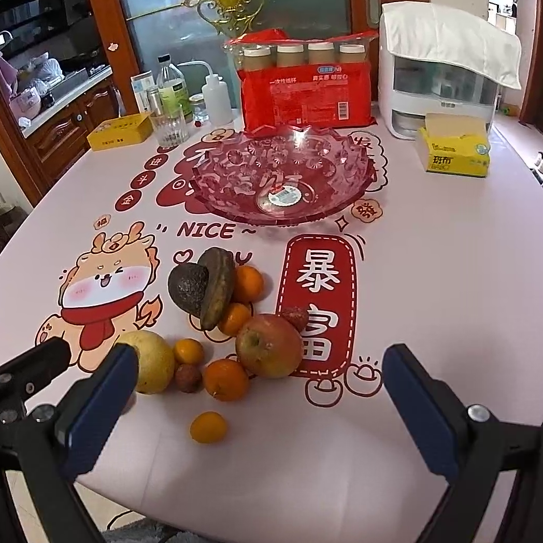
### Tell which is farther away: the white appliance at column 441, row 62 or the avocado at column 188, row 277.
The white appliance is further.

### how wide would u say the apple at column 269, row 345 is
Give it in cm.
Just about 6.7 cm.

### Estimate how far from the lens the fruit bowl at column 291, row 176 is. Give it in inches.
It's roughly 21.5 in from the lens.

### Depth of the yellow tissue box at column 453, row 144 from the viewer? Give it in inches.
Close to 18.9 in.

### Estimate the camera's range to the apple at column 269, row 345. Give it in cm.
Its depth is about 29.2 cm.

